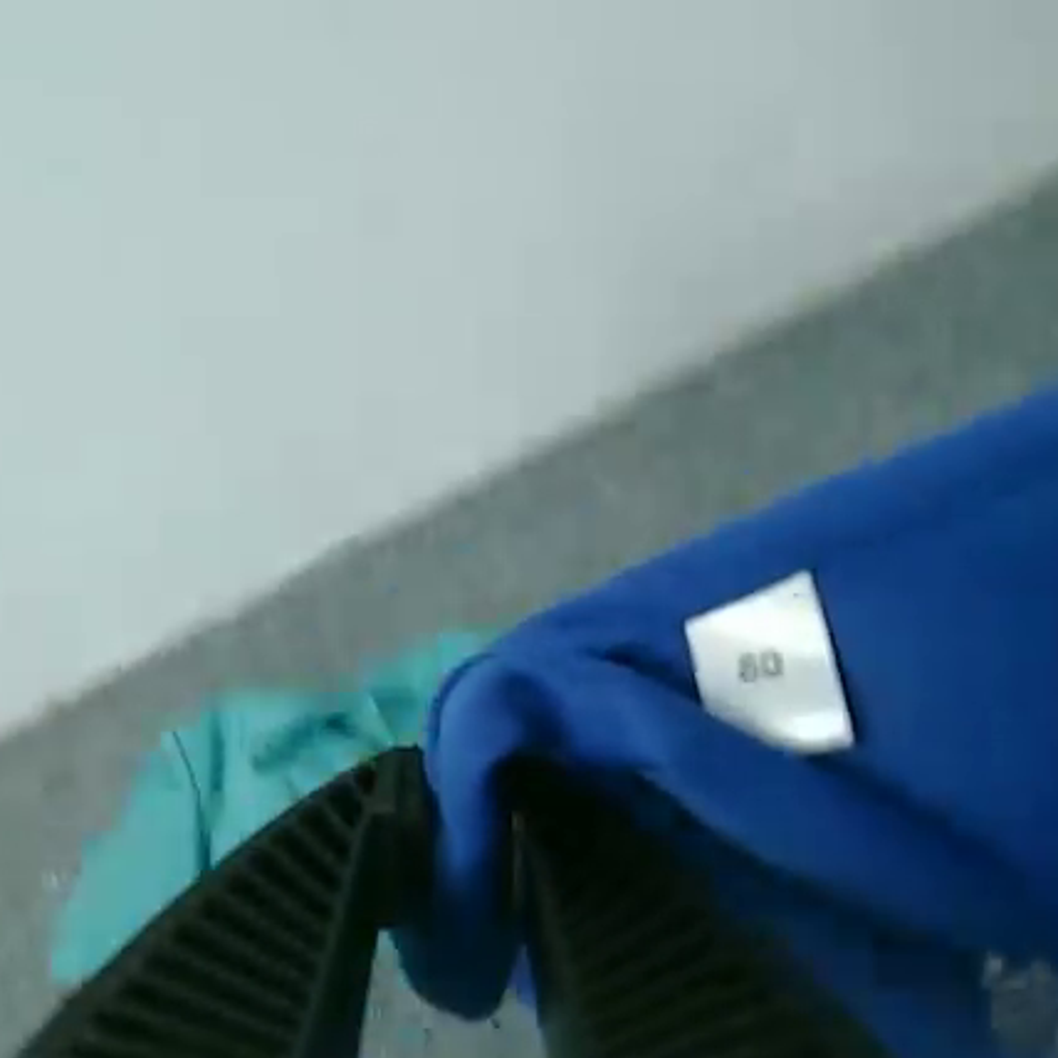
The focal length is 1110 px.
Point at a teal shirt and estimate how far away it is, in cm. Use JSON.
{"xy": [258, 770], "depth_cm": 43.9}
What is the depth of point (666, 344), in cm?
56.5
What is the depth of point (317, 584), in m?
0.587
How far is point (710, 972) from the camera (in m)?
0.095
